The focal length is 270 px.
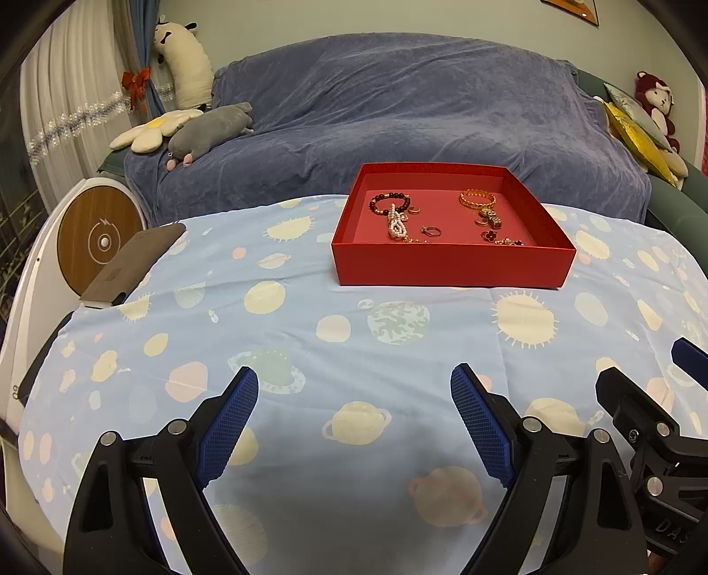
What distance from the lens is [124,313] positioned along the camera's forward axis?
0.270 metres

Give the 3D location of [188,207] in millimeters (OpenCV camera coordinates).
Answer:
(-643, -346, 872)

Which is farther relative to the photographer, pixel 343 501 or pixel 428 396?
pixel 428 396

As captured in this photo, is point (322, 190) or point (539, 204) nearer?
point (539, 204)

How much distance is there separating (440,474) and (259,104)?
5.091 ft

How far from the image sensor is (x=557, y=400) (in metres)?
0.155

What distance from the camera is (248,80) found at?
104.4cm

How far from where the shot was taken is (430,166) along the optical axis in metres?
0.386

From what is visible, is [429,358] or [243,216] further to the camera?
[243,216]

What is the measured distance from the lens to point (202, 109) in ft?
3.880

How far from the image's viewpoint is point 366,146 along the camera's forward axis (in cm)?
73.3

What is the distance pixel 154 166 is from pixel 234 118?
1.354 ft

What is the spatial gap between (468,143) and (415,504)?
871 mm

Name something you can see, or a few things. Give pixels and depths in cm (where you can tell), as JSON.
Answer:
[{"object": "light blue cloth", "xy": [309, 318], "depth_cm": 24.3}, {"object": "golden-orange bracelet", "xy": [476, 199]}, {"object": "dark bead bracelet", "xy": [389, 203]}, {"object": "red box", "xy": [451, 265], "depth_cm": 23.5}, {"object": "white pearl string", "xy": [397, 225]}]

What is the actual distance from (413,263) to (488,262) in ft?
0.230

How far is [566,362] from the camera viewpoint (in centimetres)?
17.7

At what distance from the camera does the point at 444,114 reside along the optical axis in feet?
2.885

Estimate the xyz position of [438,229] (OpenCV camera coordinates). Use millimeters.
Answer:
(103, -85, 325)
